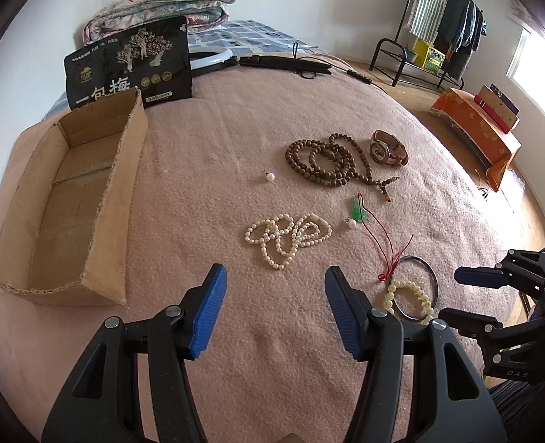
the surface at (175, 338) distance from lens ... 6 centimeters
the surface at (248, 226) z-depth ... 19 centimeters
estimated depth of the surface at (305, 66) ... 40 centimeters
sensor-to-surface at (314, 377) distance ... 13 centimeters
